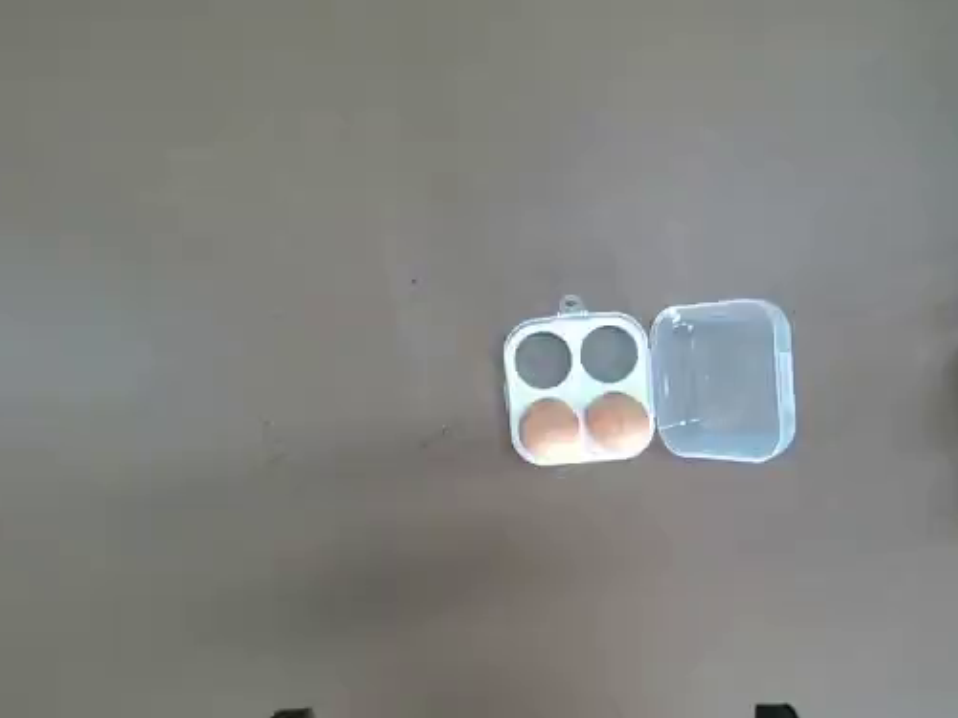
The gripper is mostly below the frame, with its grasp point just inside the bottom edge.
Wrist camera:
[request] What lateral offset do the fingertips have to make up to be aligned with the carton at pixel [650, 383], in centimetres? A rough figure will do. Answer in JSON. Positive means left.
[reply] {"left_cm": -5}
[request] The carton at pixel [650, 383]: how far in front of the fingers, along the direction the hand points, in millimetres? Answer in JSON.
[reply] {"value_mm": 378}
